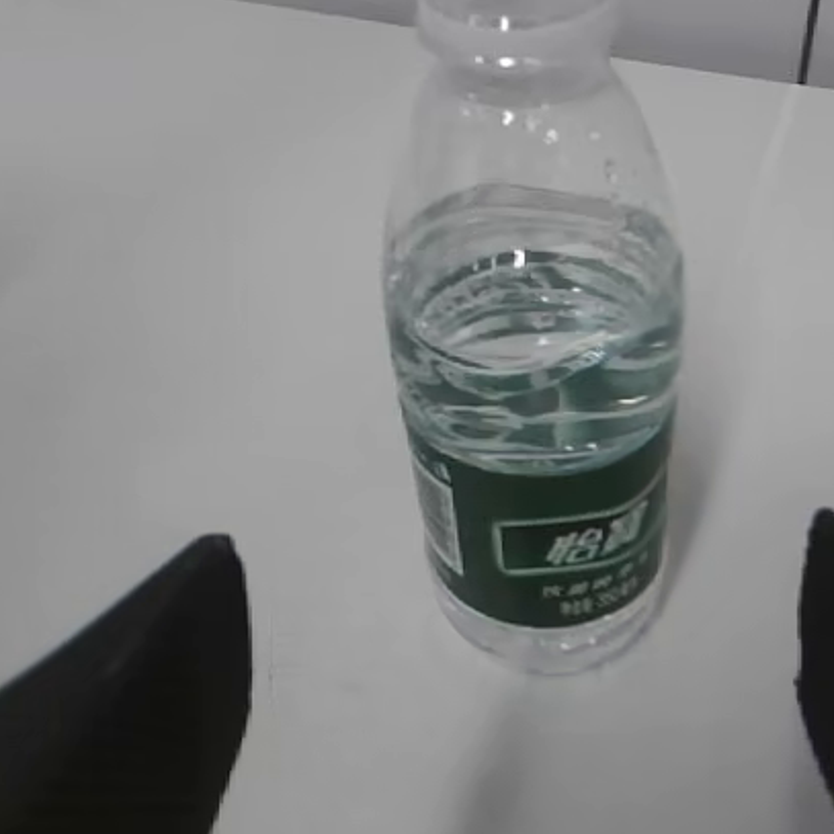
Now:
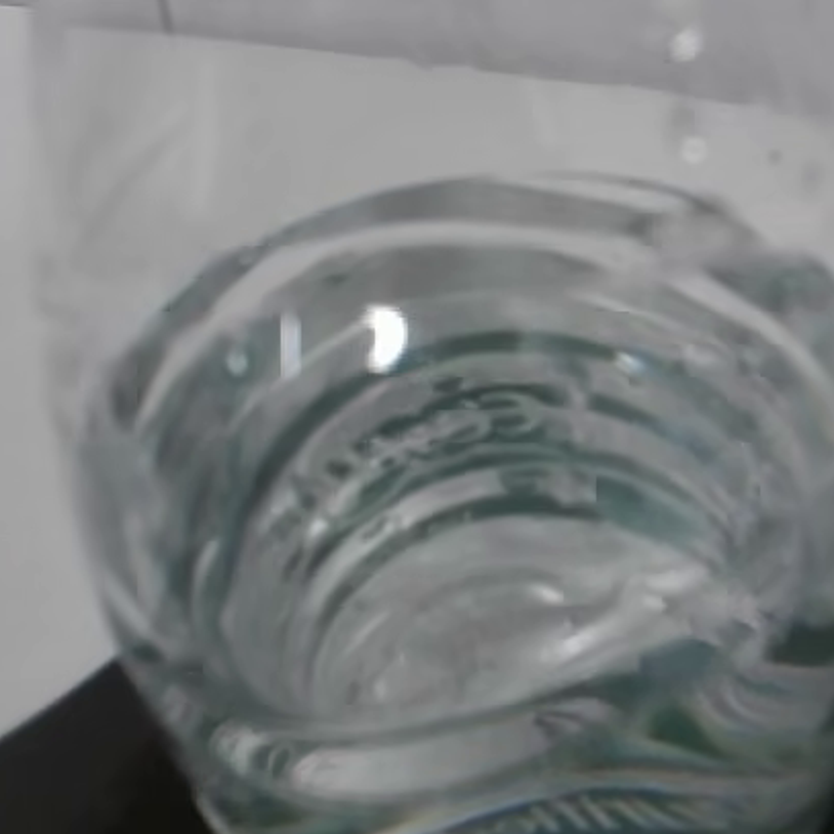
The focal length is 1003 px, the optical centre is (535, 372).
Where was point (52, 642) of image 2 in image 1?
[189, 452]
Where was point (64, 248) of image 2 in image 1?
[79, 188]
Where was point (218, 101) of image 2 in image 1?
[162, 55]
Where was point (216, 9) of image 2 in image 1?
out of view
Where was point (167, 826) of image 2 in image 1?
on the gripper
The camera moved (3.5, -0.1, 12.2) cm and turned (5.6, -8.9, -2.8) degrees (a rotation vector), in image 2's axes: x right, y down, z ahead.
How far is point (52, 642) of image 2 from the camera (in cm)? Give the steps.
Same point in image 1: (189, 452)
Lens distortion: small
With the camera's turn undone = (189, 452) rotated by (-5.6, 8.9, 2.8) degrees = (347, 534)
Shift in x = 347 - 52 = 295 px
Pixels from centre = 347 - 535 = -188 px
Depth = (focal length * move right - pixels from centre * move ahead) / shift = (1003 * 3.5 - (-188) * 12.2) / 295 = (3510.5 - (-2293.6)) / 295 = 5804.1 / 295 = 19.7 cm
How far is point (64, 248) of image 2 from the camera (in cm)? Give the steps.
Same point in image 1: (79, 188)
Lens distortion: small
With the camera's turn undone = (79, 188) rotated by (-5.6, 8.9, 2.8) degrees = (267, 278)
Shift in x = 267 - 64 = 203 px
Pixels from centre = 267 - 535 = -268 px
Depth = (focal length * move right - pixels from centre * move ahead) / shift = (1003 * 3.5 - (-268) * 12.2) / 203 = (3510.5 - (-3269.6)) / 203 = 6780.1 / 203 = 33.4 cm
